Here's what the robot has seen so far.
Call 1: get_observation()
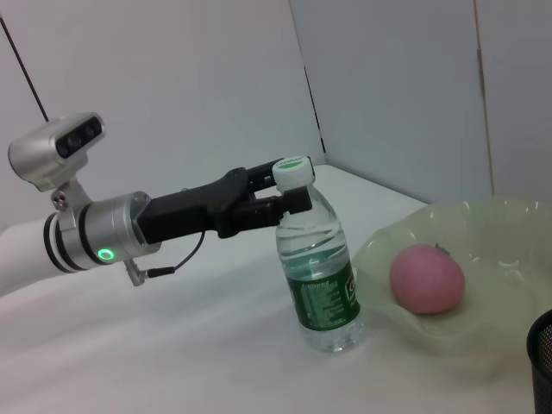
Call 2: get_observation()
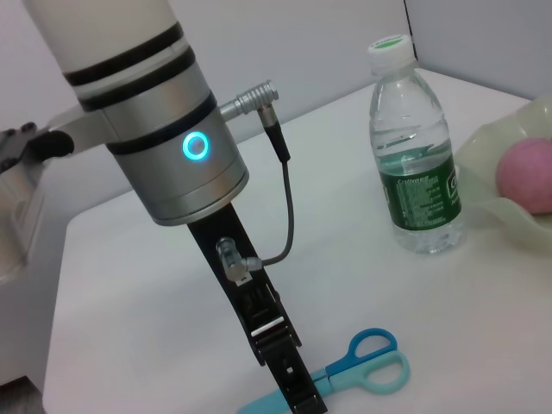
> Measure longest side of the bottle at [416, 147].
179 millimeters
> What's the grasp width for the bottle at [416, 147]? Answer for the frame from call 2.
59 millimeters
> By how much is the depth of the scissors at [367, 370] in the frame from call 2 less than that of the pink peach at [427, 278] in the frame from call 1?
101 millimeters
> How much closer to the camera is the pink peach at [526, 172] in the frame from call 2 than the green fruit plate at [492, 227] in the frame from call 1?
108 millimeters
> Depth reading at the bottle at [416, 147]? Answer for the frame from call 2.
396 millimeters
